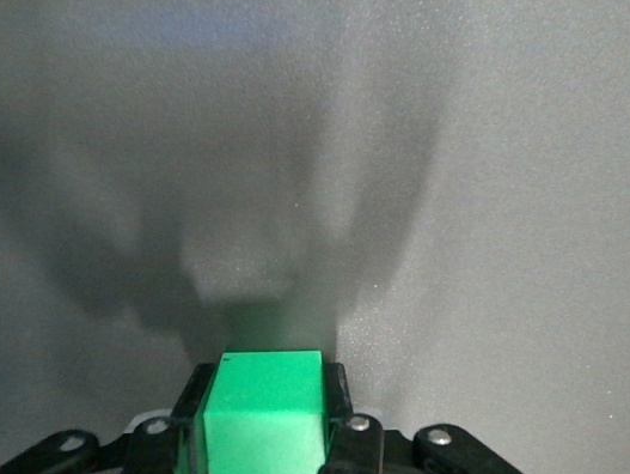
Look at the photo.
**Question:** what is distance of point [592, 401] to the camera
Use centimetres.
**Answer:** ~17.5 cm

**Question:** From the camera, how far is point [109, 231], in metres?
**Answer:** ~0.138 m

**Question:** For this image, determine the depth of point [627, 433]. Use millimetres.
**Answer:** ~182 mm

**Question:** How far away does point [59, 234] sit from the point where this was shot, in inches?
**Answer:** ~5.4 in

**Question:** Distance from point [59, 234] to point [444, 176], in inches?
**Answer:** ~4.6 in

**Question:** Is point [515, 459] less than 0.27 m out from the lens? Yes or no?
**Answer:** Yes

